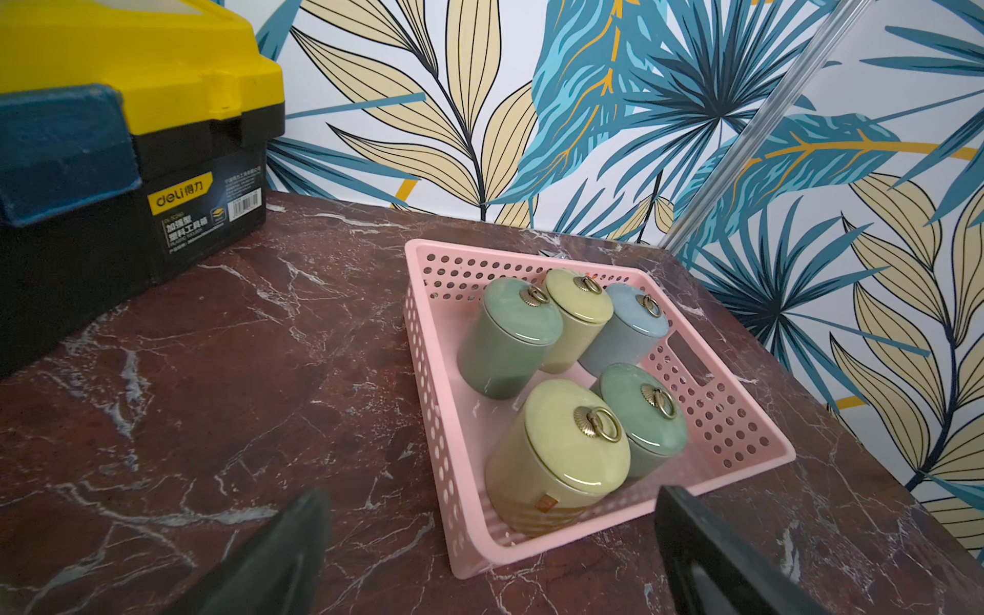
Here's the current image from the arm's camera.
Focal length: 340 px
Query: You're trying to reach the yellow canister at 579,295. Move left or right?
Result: right
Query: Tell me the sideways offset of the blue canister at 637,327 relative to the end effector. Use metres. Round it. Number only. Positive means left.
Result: -0.16
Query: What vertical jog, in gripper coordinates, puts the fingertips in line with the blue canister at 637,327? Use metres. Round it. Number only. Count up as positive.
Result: -0.10
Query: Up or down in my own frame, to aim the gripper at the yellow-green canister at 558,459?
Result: down
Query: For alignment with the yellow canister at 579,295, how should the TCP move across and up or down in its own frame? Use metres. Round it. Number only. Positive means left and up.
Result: [-0.09, -0.06]
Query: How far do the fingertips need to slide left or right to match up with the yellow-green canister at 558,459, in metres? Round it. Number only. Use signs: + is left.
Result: -0.04
